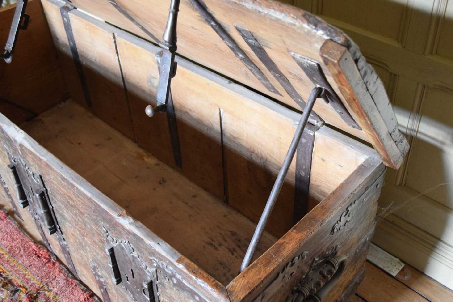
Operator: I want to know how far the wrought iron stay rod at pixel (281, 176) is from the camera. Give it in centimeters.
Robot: 174.3
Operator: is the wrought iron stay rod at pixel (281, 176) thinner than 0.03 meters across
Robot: yes
